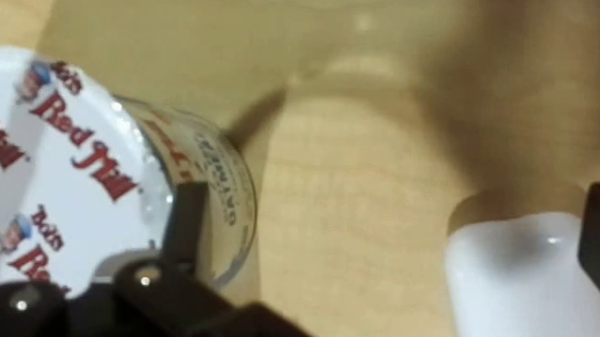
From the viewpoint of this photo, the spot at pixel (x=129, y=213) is 16 centimeters away.
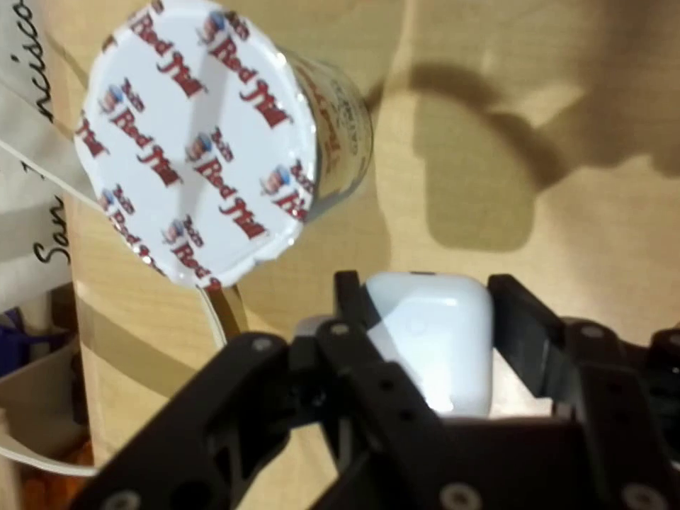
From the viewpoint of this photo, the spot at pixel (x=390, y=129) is 23 centimeters away.
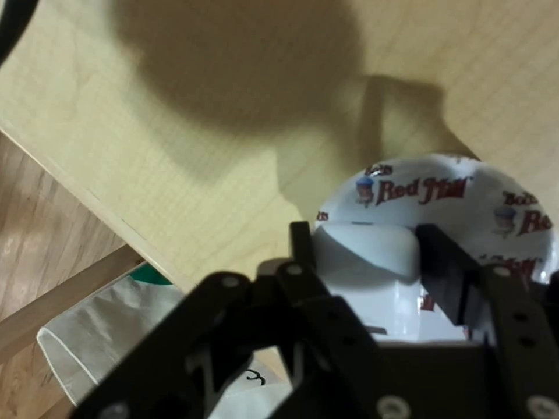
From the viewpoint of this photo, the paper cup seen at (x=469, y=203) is 15 centimeters away.
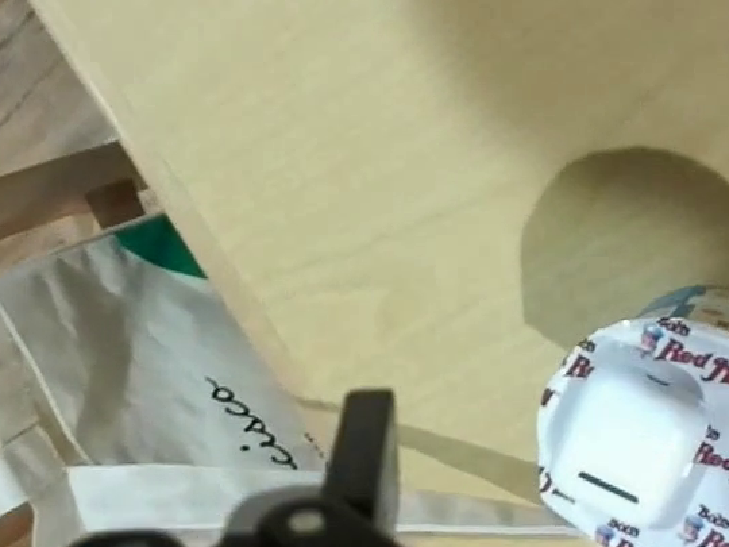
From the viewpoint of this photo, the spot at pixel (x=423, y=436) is 47 centimeters away.
